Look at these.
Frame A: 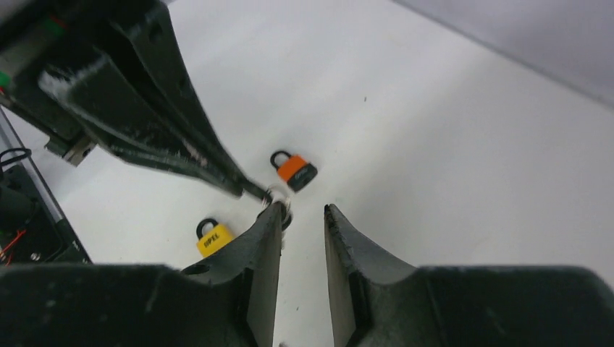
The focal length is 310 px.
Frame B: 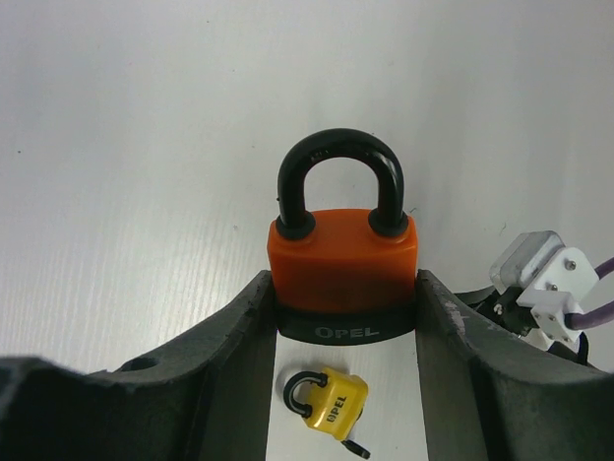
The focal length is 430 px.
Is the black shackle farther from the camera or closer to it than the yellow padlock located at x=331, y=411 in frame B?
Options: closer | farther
closer
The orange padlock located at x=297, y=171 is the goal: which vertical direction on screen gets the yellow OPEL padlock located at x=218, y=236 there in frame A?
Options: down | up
up
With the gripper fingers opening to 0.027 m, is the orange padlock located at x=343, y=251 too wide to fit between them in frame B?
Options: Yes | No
Yes
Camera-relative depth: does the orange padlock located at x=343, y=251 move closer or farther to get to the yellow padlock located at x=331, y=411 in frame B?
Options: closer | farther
farther
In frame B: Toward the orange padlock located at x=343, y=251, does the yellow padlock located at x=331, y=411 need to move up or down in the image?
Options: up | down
up
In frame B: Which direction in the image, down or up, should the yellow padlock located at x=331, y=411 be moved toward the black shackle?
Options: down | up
up
